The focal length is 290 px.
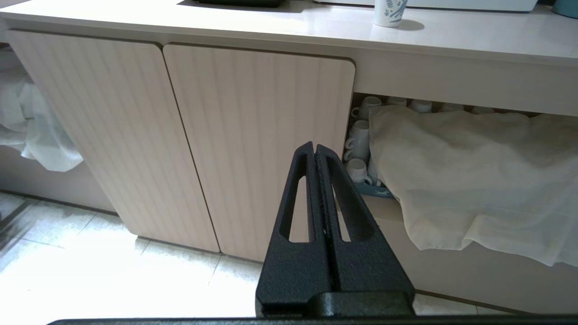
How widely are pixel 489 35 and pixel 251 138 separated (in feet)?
1.761

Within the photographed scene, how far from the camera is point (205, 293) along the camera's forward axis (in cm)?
109.3

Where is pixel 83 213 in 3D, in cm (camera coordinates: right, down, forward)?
(-95.2, 22.3, 134.6)

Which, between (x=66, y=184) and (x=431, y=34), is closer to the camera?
(x=431, y=34)

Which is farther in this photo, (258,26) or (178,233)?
(178,233)

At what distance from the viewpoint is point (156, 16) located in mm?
633

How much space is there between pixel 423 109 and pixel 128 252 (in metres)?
1.236

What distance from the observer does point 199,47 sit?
60.2 centimetres

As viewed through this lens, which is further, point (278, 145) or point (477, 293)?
point (477, 293)

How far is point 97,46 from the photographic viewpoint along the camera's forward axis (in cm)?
65.5

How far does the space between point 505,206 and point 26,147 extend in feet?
5.396

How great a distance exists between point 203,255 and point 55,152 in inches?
26.90

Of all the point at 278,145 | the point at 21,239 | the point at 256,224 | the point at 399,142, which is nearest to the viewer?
the point at 278,145

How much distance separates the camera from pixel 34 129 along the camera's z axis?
1.107 meters

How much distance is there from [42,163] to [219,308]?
884 millimetres

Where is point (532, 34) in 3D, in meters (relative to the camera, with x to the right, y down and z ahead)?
(0.466, -0.250, 0.562)

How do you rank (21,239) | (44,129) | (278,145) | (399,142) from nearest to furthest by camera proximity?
(278,145) < (399,142) < (44,129) < (21,239)

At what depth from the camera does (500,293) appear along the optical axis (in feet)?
3.143

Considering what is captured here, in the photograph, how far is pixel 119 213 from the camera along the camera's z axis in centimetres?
114.2

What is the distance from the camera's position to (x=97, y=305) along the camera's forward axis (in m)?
1.068

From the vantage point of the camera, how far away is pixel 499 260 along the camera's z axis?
2.754ft

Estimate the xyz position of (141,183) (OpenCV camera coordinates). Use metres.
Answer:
(-0.495, 0.063, 0.975)

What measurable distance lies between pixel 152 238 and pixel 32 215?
633 mm
